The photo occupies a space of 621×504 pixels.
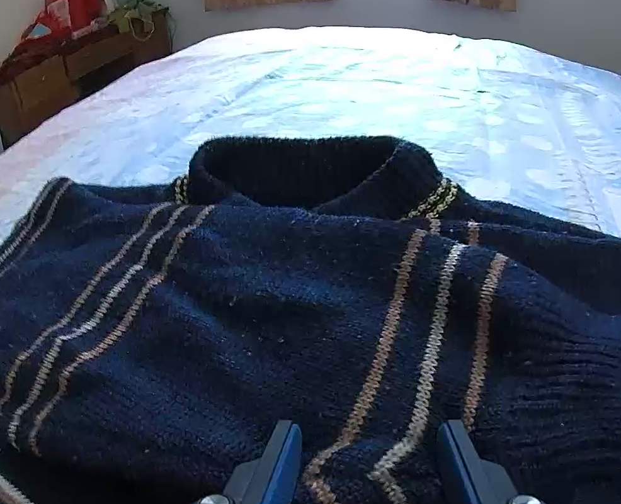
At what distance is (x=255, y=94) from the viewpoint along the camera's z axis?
448mm

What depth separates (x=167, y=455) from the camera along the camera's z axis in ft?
0.346

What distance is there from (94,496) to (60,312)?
0.092 metres

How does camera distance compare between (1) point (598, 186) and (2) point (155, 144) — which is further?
(2) point (155, 144)

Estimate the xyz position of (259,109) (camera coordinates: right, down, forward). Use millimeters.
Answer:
(-58, -156, 401)

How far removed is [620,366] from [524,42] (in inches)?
75.54

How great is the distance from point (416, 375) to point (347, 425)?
2.8 cm

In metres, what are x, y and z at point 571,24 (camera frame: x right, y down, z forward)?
(1.125, -1.160, 1.286)

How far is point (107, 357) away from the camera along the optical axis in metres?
0.137

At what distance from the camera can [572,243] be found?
0.152m

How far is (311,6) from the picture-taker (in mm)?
1717

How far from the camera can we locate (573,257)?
148mm

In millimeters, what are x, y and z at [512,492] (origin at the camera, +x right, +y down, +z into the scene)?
(46, 54, 67)

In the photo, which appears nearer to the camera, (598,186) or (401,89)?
(598,186)

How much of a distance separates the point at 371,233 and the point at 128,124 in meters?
0.425

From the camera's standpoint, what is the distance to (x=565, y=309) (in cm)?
12.2

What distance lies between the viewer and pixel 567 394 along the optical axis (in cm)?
10.0

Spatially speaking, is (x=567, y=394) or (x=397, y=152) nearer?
(x=567, y=394)

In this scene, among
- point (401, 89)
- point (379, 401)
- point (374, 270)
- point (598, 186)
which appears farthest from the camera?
point (401, 89)

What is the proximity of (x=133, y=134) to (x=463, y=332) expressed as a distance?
423 millimetres

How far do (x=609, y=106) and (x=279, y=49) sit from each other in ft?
1.933

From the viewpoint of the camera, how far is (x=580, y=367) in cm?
10.5

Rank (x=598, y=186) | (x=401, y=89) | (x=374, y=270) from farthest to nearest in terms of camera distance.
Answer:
1. (x=401, y=89)
2. (x=598, y=186)
3. (x=374, y=270)
